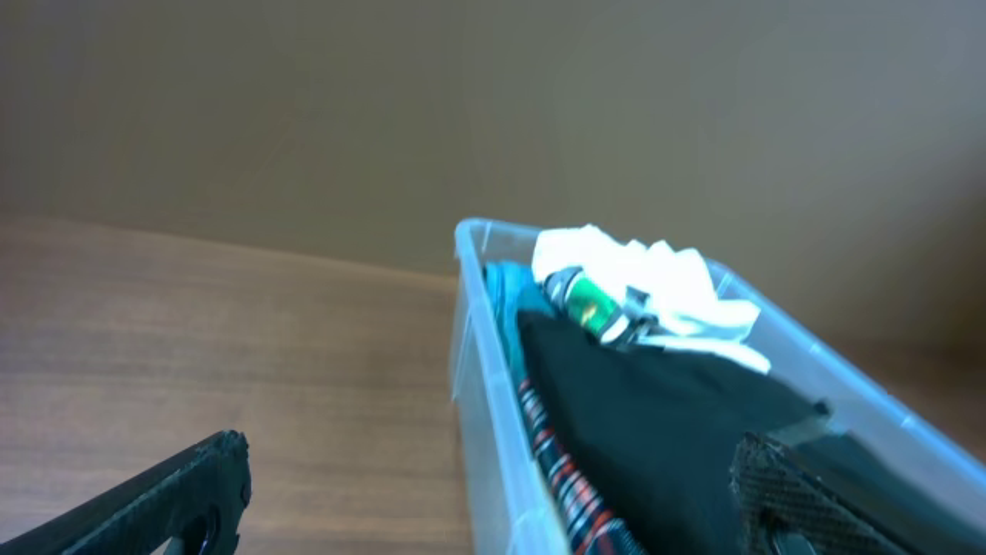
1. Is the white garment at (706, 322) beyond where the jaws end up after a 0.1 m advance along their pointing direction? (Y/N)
Y.
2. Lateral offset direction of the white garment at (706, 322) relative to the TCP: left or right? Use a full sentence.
Measured against the claw, the white garment at (706, 322) lies right.
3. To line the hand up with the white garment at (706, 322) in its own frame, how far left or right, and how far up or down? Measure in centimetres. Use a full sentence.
Move the gripper 14.7 cm to the right and 10.8 cm down.
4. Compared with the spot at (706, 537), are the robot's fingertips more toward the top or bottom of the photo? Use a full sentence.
The robot's fingertips are nearer the top of the photo than the spot at (706, 537).
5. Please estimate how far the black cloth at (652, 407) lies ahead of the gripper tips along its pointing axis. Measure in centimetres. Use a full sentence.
The remaining forward travel before the fingers are even with the black cloth at (652, 407) is 14.5 cm.
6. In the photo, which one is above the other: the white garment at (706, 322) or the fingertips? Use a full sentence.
The white garment at (706, 322) appears above the fingertips in the photo.
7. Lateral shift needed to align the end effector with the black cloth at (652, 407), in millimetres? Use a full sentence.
The side-to-side move that centers the gripper on the black cloth at (652, 407) is 87 mm to the right.
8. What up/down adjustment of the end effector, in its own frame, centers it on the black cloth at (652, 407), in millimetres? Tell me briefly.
Move the gripper 112 mm down.
